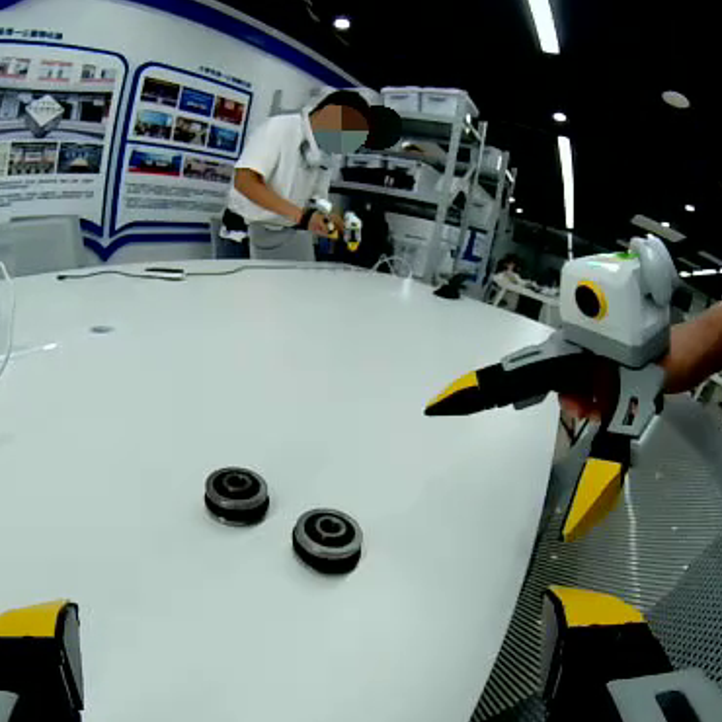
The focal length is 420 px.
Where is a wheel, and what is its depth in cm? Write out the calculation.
Location: (237, 498)
Edge pixels: (203, 495), (268, 495)
Size in pixels = 268 - 203 = 65 px
Physical size ≈ 4.2 cm
Distance from the camera = focal length · physical size / size in pixels = 420 · 4.2 / 65 = 27.1 cm
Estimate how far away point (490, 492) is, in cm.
33.9
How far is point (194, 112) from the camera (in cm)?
201.8
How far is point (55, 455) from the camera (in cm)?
28.6
